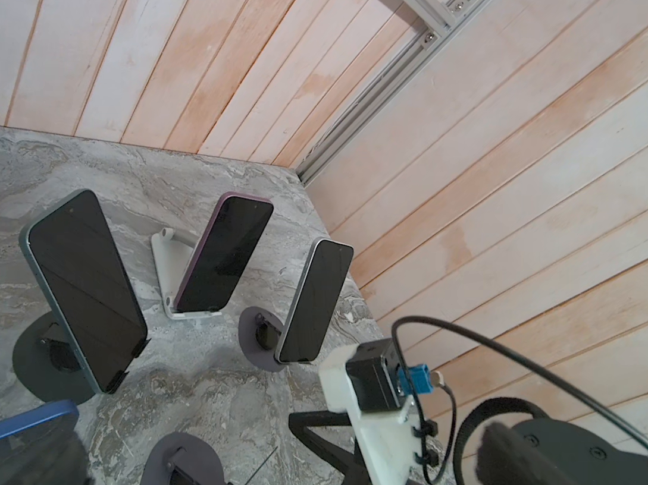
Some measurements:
Q1. How far ahead, along the approach direction, is the white stand at pixel column 171, row 245 from the gripper fingers, in meters? No need to be exact. Format: JSON
A1. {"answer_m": 0.38}

Q2. How far ahead, along the approach direction, is the purple-edged phone at pixel column 243, row 213 from the gripper fingers, in meters? No need to be exact. Format: JSON
A2. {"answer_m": 0.32}

Q3. How far ahead, along the approach direction, is the dark-edged phone at pixel column 68, row 247 from the gripper fingers, in meters? No need to be exact. Format: JSON
A3. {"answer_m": 0.19}

Q4. Where is the dark-edged phone at pixel column 68, row 247 left-right relative to the gripper fingers, and how far, in meters? No need to be exact. Format: JSON Count right as positive.
A4. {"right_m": -0.15}

Q5. Where's the white stand at pixel column 171, row 245 relative to the claw, left or right? Format: JSON
A5. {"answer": "left"}

